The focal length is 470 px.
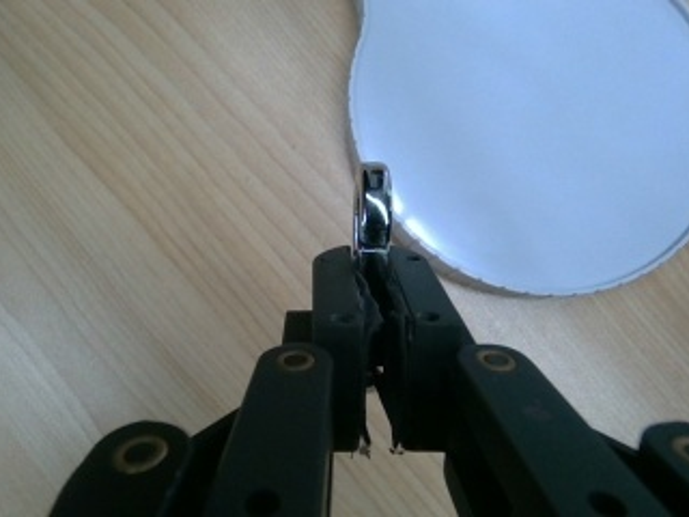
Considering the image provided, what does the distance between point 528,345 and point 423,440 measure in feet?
0.467

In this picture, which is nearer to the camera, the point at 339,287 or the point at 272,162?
the point at 339,287

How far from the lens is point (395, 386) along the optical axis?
0.085 metres

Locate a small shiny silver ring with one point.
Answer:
[373,205]

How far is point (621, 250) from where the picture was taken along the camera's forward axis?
20.1 centimetres

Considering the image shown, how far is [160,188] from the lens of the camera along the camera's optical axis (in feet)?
0.680

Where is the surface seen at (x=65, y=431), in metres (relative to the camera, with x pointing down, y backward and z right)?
(0.073, -0.191, -0.117)

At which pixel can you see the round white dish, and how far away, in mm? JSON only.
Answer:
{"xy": [537, 119], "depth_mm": 210}

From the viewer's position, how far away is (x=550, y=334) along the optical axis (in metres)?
0.208

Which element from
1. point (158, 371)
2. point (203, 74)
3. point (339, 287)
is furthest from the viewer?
point (203, 74)

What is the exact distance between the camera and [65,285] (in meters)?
0.199

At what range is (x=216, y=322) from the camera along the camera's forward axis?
20.0cm

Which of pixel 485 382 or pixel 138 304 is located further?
pixel 138 304

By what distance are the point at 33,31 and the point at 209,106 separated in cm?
9.3

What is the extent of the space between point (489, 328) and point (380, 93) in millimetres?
113

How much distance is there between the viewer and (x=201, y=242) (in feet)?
0.672

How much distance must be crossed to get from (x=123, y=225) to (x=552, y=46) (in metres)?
0.210

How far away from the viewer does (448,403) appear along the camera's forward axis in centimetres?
8.0

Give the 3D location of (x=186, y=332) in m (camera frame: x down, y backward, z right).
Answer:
(0.032, -0.199, -0.068)
